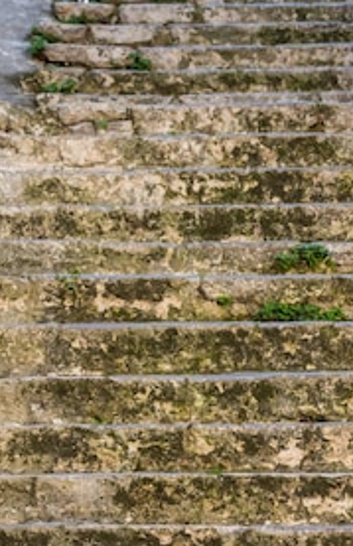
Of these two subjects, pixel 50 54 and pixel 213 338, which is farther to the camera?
pixel 50 54

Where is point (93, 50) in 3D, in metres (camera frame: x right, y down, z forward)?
(-0.47, -1.27, 8.14)

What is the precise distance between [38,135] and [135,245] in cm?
129

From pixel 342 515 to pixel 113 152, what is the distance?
273cm

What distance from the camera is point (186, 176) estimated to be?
20.6ft

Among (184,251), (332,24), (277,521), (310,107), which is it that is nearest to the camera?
(277,521)

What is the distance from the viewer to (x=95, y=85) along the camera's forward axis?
7804 mm

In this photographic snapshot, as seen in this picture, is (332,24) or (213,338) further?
(332,24)

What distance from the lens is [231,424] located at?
476 cm

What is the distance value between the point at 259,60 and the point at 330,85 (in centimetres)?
51

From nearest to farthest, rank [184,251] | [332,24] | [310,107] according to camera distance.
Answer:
1. [184,251]
2. [310,107]
3. [332,24]

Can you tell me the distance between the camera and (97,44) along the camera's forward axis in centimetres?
838

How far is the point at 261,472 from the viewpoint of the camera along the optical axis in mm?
4591

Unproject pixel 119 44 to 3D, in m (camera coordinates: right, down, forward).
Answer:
(-0.33, -1.35, 8.39)

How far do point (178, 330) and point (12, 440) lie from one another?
2.65 feet

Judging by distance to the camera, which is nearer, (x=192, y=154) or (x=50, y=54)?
(x=192, y=154)

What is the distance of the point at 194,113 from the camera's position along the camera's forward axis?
7.04 m

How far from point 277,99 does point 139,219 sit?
173cm

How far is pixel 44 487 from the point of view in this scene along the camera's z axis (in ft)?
14.7

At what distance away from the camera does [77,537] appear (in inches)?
168

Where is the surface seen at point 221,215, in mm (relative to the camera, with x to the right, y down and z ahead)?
(195, -245, 6034)

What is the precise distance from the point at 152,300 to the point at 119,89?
2.56 m

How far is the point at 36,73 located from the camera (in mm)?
7812
